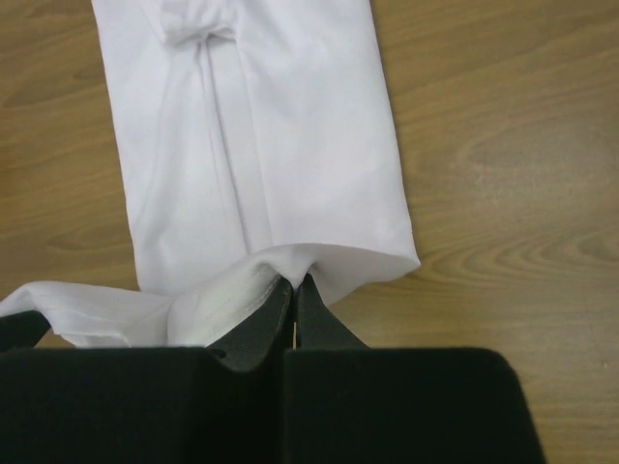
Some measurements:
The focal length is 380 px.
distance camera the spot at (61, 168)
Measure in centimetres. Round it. I'd say 35 centimetres.
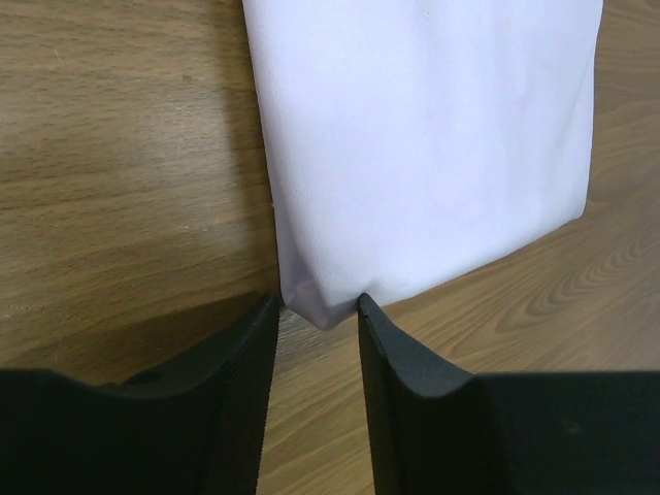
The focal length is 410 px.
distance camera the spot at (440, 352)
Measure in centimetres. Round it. I'd say 22 centimetres.
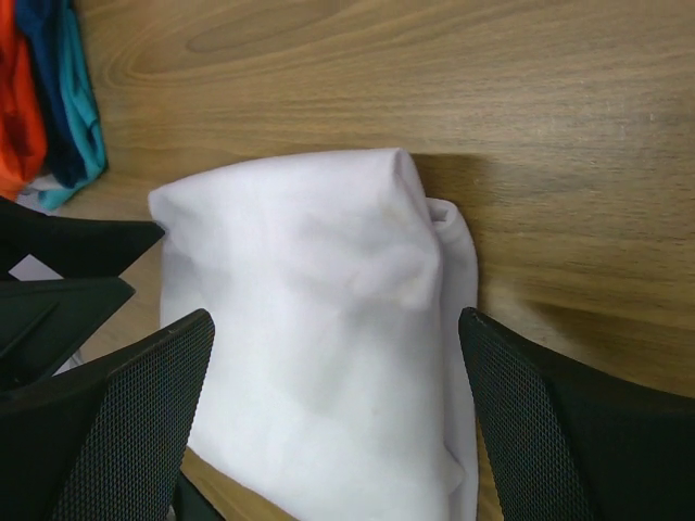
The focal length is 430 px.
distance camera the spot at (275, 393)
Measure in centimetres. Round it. I'd say 22 centimetres.
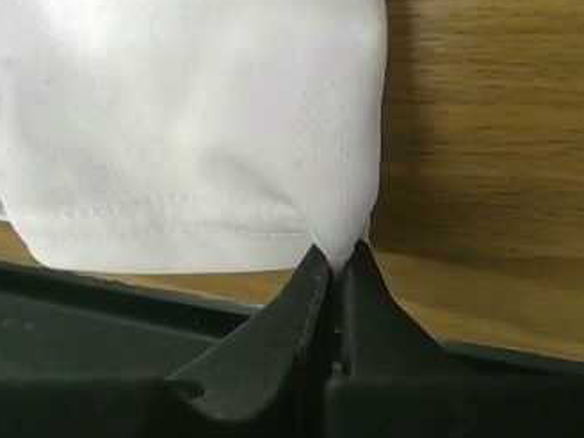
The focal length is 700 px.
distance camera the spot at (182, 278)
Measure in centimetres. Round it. I'd say 19 centimetres.
